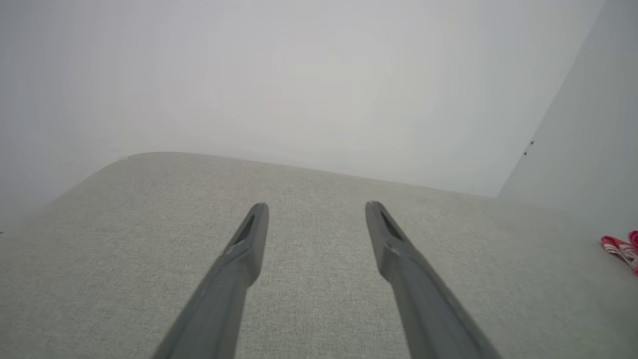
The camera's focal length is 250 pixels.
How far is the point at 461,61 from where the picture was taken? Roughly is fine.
Approx. 59 cm
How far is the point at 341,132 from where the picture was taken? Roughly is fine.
Approx. 67 cm
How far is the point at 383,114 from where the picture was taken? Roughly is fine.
Approx. 65 cm
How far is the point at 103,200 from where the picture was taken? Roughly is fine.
Approx. 33 cm
